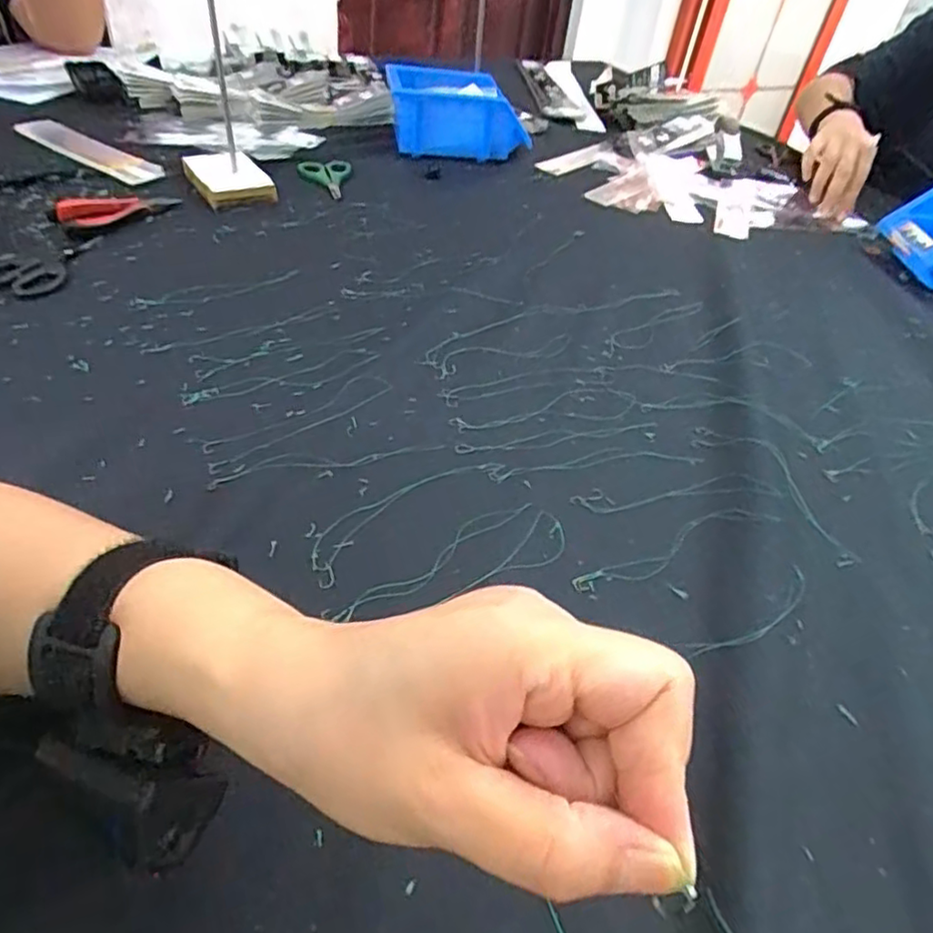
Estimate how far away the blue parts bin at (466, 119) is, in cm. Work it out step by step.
Opposite edges: (393, 123), (528, 134)
True size across the view ≈ 17.9 cm
Apparent size = √((528 − 393)² + (134 − 123)²) = 135 px
Focal length ≈ 640 px
Distance = focal length × true size / apparent size = 640 × 17.9 / 135 = 84.9 cm
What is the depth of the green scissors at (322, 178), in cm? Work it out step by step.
Opposite edges: (297, 171), (352, 171)
True size across the view ≈ 6.3 cm
Apparent size = 352 − 297 = 55 px
Distance = focal length × true size / apparent size = 640 × 6.3 / 55 = 73.3 cm
